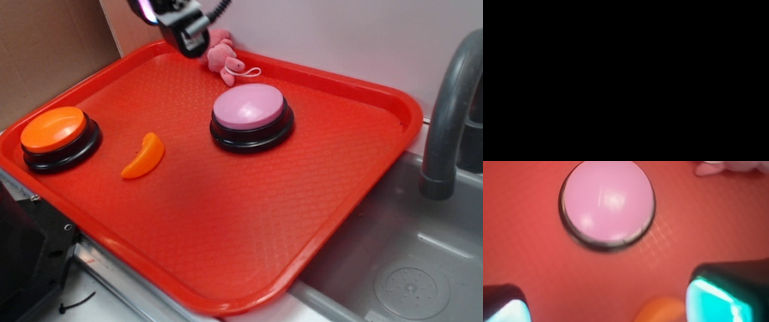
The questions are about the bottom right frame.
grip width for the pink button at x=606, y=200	2.9 inches
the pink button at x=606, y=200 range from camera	6.6 inches
